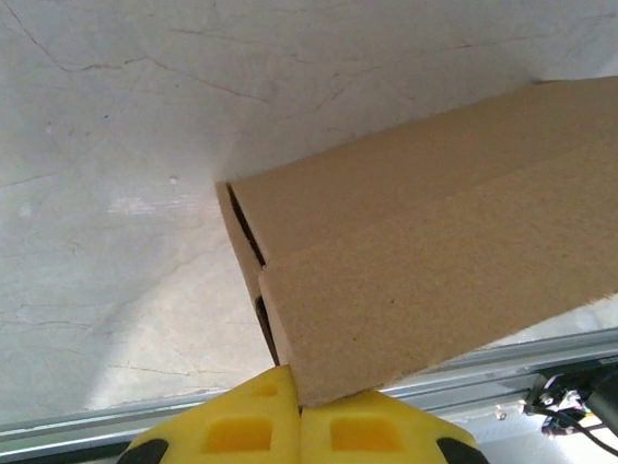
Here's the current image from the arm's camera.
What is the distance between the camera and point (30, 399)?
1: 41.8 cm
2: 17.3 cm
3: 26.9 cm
3
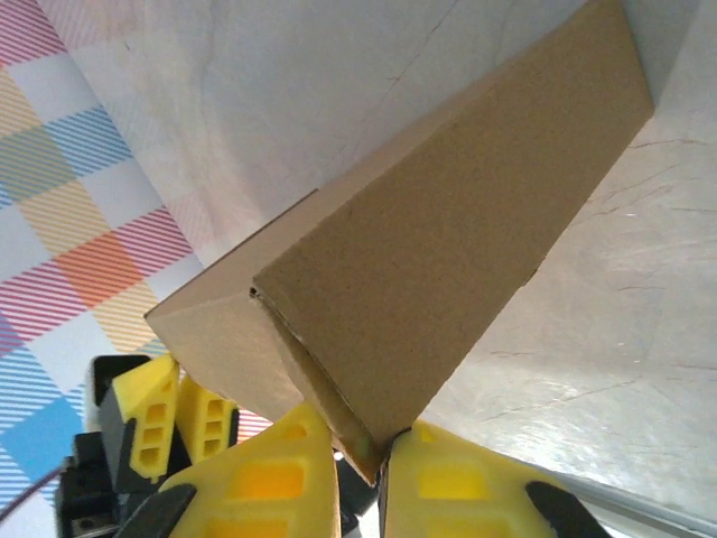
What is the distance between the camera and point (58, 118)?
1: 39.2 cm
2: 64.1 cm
2
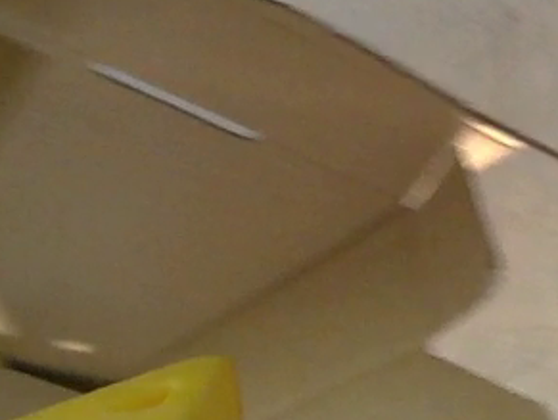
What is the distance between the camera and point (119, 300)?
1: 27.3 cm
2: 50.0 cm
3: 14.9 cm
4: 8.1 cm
1
